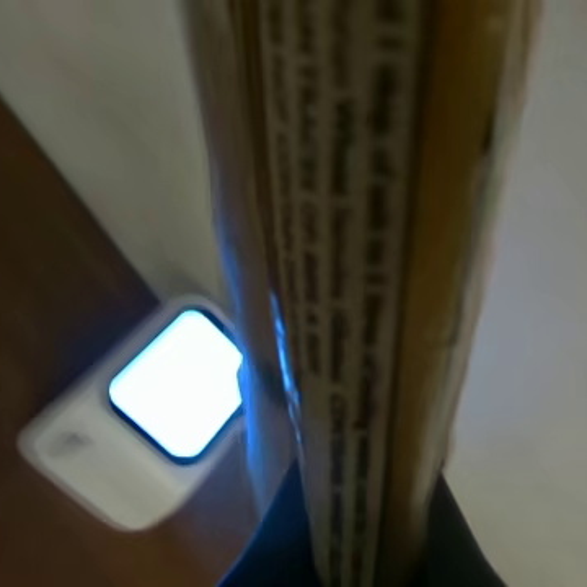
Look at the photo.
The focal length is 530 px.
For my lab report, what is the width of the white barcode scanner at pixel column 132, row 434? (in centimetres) 9.2
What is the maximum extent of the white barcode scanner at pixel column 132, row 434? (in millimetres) 132
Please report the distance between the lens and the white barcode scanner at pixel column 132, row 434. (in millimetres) 302
